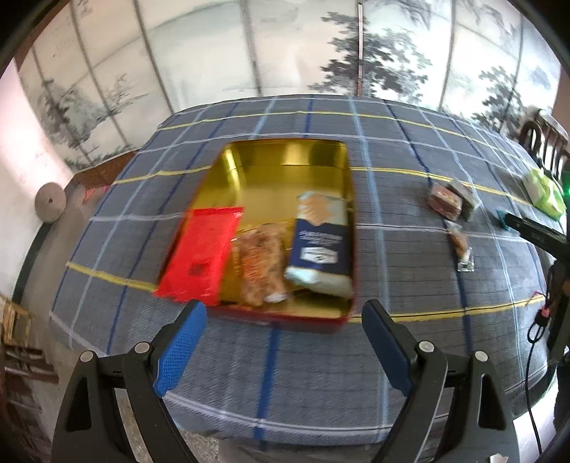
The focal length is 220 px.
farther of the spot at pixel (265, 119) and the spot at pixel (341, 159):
spot at pixel (265, 119)
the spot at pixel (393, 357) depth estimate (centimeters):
6.8
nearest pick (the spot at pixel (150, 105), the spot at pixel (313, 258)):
spot at pixel (313, 258)
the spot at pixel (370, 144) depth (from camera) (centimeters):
34.6
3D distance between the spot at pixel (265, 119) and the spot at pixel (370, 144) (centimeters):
23.8
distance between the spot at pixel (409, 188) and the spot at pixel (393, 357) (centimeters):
27.9
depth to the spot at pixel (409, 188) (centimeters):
27.6
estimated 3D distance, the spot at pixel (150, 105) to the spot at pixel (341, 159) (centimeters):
123.8
